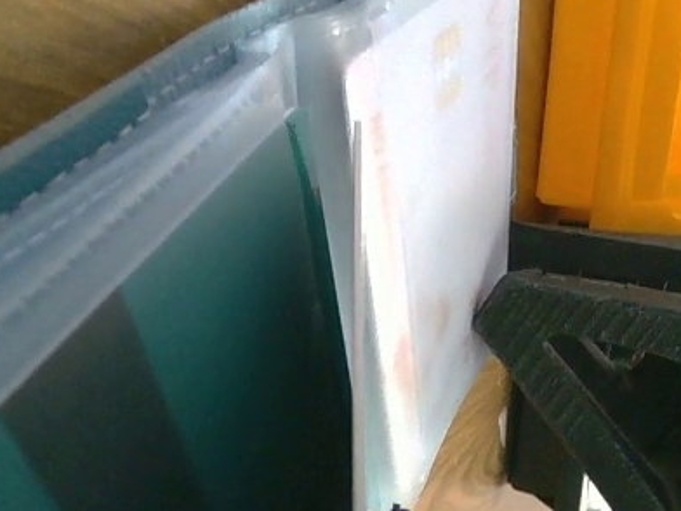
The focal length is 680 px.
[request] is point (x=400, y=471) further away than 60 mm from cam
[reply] Yes
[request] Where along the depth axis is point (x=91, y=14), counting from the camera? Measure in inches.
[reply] 2.5
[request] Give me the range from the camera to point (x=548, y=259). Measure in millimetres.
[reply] 175
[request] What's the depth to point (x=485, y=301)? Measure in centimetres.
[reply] 14.5
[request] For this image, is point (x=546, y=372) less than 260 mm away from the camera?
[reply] Yes
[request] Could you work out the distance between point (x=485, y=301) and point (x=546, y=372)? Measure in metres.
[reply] 0.020
